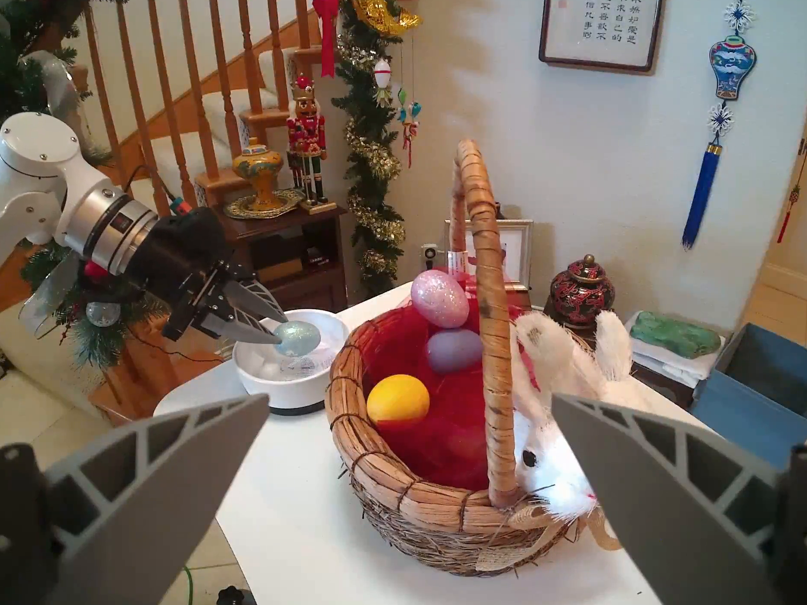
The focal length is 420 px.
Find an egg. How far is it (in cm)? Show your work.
Position in the image: (296, 336)
Edge pixels: (278, 340), (321, 336)
Apparent span = √((321 - 278)² + (340 - 336)²) = 43 px
Real span ≈ 4.7 cm
Distance from the camera = focal length × real span / apparent span = 420 × 4.7 / 43 = 45.9 cm
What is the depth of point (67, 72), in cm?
66.4
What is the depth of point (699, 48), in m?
1.068
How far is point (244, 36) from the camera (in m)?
1.247
